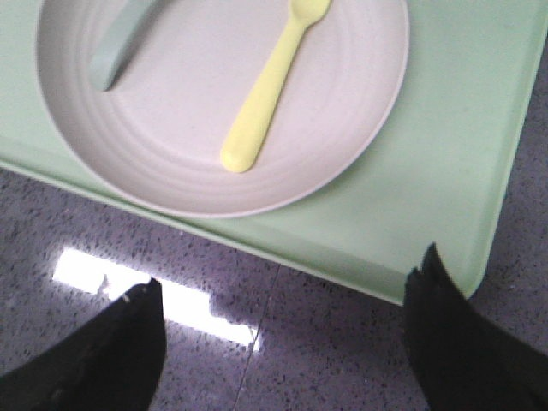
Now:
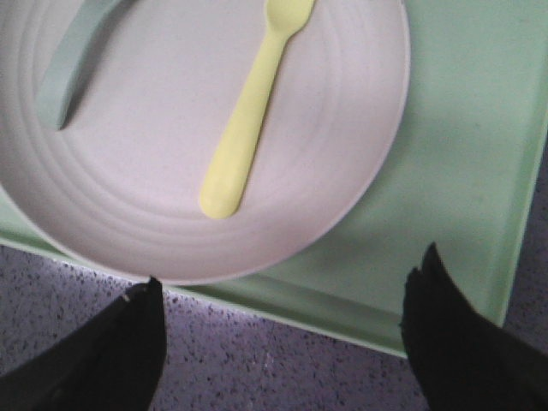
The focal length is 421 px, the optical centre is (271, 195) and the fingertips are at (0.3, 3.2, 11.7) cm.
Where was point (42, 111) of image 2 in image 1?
[93, 75]
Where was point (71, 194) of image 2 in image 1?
[111, 143]
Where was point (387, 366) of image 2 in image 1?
[378, 315]
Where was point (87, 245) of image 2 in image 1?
[123, 182]
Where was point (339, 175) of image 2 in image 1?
[343, 139]
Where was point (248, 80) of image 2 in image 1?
[270, 58]
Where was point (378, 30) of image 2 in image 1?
[384, 22]
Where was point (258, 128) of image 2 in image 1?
[275, 99]
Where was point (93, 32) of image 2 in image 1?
[141, 15]
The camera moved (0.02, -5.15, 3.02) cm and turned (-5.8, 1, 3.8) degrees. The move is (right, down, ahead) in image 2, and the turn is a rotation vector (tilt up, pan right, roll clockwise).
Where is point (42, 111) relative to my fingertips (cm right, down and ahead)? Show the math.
In image 1: (93, 75)
Lens distortion: small
Without the rotation = (93, 75) rotated by (5.8, -1, -3.8) degrees = (69, 39)
Shift in y = 39 − 111 = -72 px
Pixels from centre = 39 − 195 = -156 px
Depth = (focal length × move down − pixels from centre × move ahead) ÷ shift = (421 × (-5.15) − (-156) × 3.02) ÷ (-72) = (-2168.15 − (-471.12)) ÷ (-72) = -1697.03 ÷ (-72) = 23.6 cm
Right of the camera ≈ -12.7 cm
Down from the camera ≈ -4.6 cm
From the fingertips = (right, down, depth) − fingertips = (-12.7, -4.6, 23.6) − (0.3, 3.2, 11.7) = (-13.0, -7.8, 11.9) cm
Between the fingers? no
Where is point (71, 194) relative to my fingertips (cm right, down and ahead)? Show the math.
In image 1: (111, 143)
Lens distortion: small
Without the rotation = (111, 143) rotated by (5.8, -1, -3.8) degrees = (95, 110)
Shift in y = 110 − 194 = -84 px
Pixels from centre = 110 − 195 = -85 px
Depth = (focal length × move down − pixels from centre × move ahead) ÷ shift = (421 × (-5.15) − (-85) × 3.02) ÷ (-84) = (-2168.15 − (-256.7)) ÷ (-84) = -1911.45 ÷ (-84) = 22.8 cm
Right of the camera = (x − centre x) × depth ÷ focal length = (71 − 271) × 22.8 ÷ 421 = -10.8 cm
Down from the camera = (y − centre y) × depth ÷ focal length = (194 − 195) × 22.8 ÷ 421 = -0.1 cm
From the fingertips = (right, down, depth) − fingertips = (-10.8, -0.1, 22.8) − (0.3, 3.2, 11.7) = (-11.1, -3.3, 11.1) cm
Between the fingers? no
